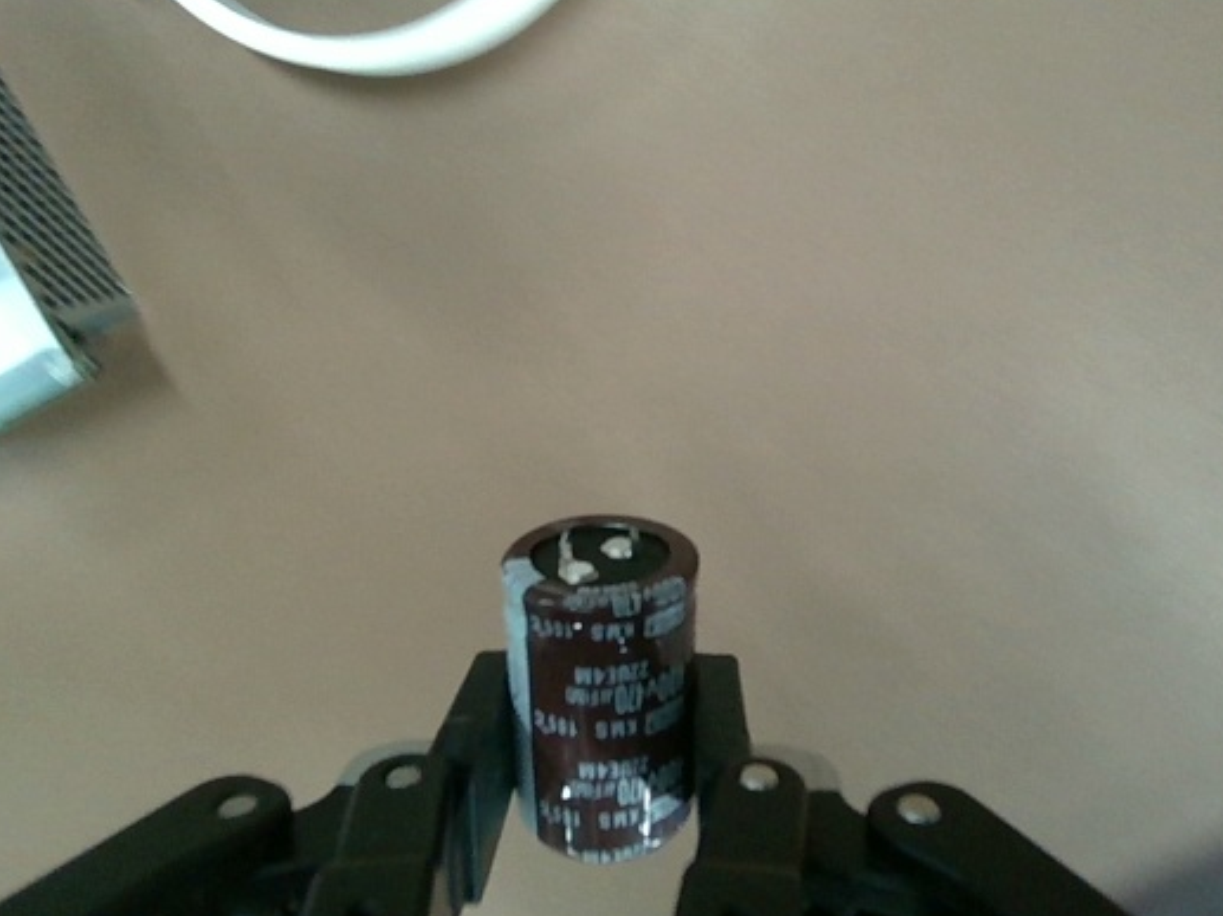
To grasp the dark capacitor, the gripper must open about 1.1 in.
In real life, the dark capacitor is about 2.1 in long.
